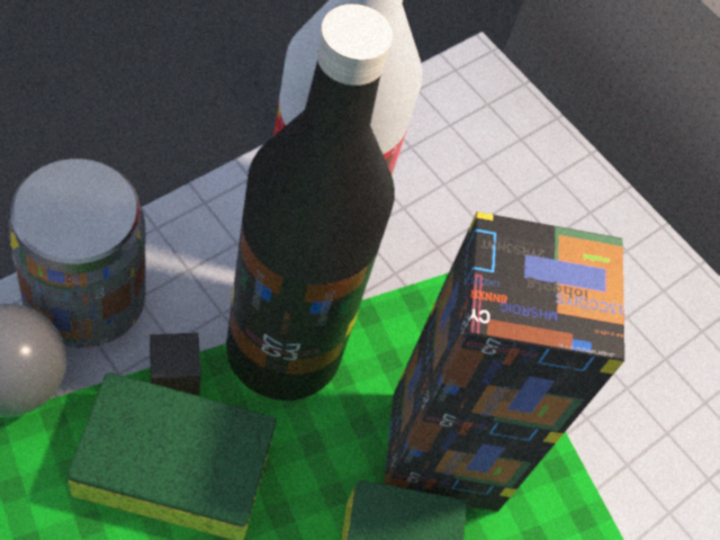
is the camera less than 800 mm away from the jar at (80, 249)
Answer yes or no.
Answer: Yes.
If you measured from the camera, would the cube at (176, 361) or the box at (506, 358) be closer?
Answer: box
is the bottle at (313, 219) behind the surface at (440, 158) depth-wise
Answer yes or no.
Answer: No.
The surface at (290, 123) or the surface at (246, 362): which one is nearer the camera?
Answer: surface at (290, 123)
